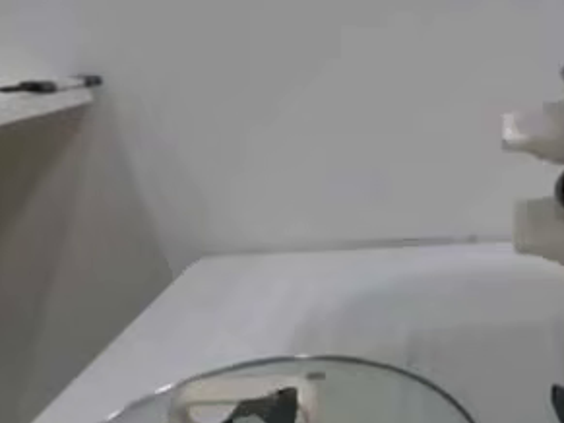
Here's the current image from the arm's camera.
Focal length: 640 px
<question>How far does the spot at (128,412) lie from the point of view of this shot? Roughly is fine.</question>
<answer>approximately 0.49 meters</answer>
<question>need distance the spot at (177,187) to the spot at (522,420)
Roughly is fine.</question>
<answer>approximately 0.51 meters</answer>
<question>Which has the larger depth value, the spot at (177,187) or the spot at (411,65)?</question>
<answer>the spot at (177,187)</answer>
<question>Tell me the distance from the viewpoint to the spot at (522,420). Roughly is fine.</question>
<answer>approximately 0.40 meters</answer>
<question>Guess how far the spot at (28,295) is from the lens. Roughly is fine.</question>
<answer>approximately 0.89 meters</answer>
